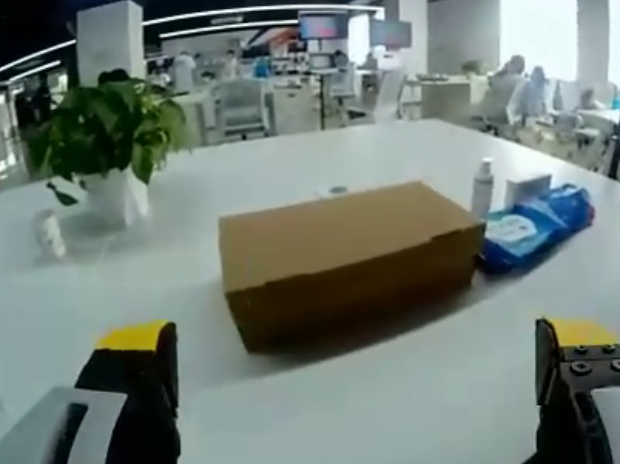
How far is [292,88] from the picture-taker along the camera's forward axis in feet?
9.92

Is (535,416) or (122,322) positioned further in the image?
(122,322)

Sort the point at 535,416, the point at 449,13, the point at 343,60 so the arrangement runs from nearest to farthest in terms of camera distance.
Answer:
the point at 535,416 < the point at 343,60 < the point at 449,13

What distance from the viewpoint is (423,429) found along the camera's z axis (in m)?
0.23

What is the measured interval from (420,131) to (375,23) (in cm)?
303.4

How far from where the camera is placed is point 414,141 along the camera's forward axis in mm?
1018

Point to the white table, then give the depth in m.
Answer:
(363, 446), 0.230 m

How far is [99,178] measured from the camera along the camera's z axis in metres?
0.52

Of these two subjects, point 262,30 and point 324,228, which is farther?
point 262,30

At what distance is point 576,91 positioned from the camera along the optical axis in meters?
2.88

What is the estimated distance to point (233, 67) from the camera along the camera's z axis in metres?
5.36

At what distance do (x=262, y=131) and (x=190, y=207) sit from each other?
2.72 metres

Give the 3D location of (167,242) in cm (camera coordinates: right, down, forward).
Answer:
(-25.9, 2.7, 55.2)

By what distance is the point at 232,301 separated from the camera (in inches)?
11.56

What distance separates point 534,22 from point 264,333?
5874mm

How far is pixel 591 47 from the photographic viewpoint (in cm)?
276.0

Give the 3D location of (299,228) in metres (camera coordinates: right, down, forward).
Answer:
(-0.012, -0.003, 0.378)

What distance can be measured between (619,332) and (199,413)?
467 millimetres
